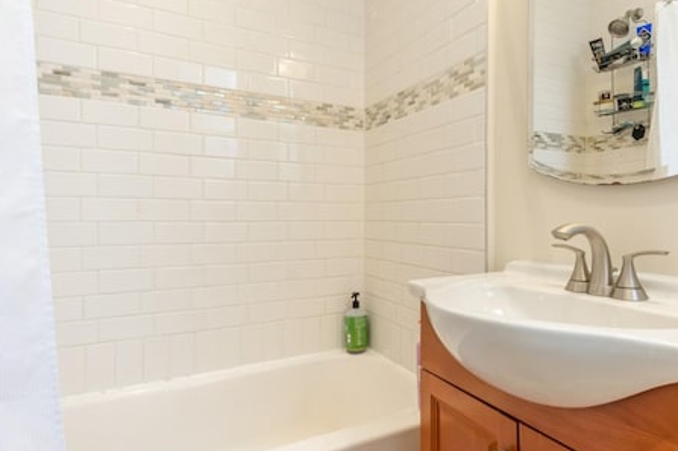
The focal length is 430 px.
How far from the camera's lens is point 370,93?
1.84 metres

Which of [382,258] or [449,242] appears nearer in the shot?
[449,242]

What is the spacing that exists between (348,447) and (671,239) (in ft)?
2.89

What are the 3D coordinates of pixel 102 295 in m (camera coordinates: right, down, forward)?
(-0.78, 0.24, 1.57)

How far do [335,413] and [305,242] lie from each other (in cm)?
70

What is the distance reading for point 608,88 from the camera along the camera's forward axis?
35.9 inches

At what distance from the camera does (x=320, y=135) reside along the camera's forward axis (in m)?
1.83

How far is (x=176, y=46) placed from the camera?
163 centimetres

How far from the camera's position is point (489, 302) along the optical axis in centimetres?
95

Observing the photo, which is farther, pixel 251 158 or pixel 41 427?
pixel 251 158

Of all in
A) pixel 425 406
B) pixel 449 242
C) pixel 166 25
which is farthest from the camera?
pixel 166 25

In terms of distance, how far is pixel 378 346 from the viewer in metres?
1.79

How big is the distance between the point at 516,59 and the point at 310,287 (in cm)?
116

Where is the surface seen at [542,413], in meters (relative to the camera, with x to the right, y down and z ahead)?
(0.32, 0.30, 0.65)

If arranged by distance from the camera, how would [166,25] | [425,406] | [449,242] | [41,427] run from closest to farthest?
[41,427] → [425,406] → [449,242] → [166,25]

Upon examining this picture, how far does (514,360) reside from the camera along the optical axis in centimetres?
59

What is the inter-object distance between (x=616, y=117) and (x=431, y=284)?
56cm

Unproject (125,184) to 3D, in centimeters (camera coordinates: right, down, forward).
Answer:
(-72, -14, 158)

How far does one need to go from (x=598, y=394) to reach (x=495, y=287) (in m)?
0.44

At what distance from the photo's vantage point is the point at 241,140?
1710mm

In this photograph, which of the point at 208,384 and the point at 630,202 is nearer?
the point at 630,202

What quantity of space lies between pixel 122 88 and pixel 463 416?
1480 mm

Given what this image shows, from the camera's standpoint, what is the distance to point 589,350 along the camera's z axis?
1.64 feet
